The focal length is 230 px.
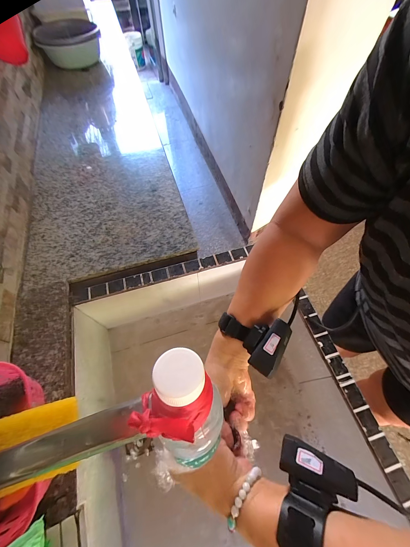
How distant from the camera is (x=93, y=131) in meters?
2.198

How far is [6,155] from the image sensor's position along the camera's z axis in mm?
607

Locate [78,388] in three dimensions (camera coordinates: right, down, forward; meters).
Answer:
(-0.248, 0.227, 0.446)

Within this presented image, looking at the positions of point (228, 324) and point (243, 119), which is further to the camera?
point (243, 119)

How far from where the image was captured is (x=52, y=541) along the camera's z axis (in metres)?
0.303

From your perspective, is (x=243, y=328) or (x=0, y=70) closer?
(x=243, y=328)

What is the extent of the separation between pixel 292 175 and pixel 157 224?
77.3 centimetres

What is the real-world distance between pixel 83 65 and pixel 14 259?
1414mm

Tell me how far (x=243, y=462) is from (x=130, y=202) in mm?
647

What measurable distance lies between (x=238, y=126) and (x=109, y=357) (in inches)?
55.33

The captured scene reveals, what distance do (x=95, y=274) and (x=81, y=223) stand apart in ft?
0.583

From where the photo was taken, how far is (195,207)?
5.875ft

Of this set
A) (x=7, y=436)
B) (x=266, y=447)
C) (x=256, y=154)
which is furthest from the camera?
(x=256, y=154)

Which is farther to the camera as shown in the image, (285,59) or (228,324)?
(285,59)

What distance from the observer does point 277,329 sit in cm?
29.2

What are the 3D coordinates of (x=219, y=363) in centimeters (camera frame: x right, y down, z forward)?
(2.0, 12.5, 31.6)

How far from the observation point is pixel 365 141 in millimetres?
189

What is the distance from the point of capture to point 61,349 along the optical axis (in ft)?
1.462

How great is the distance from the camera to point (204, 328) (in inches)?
26.39

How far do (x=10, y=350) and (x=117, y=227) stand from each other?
0.352 meters

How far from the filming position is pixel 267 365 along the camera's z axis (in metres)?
0.277

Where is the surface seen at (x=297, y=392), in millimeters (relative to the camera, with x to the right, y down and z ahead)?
(236, 304, 579)

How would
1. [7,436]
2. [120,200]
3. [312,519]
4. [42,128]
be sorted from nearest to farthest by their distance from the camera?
[312,519], [7,436], [120,200], [42,128]
